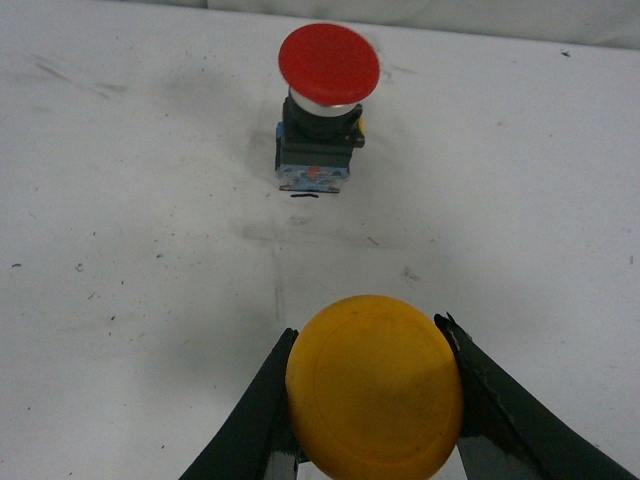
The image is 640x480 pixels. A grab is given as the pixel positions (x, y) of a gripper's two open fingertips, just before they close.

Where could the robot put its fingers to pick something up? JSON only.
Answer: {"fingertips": [[251, 107], [384, 114]]}

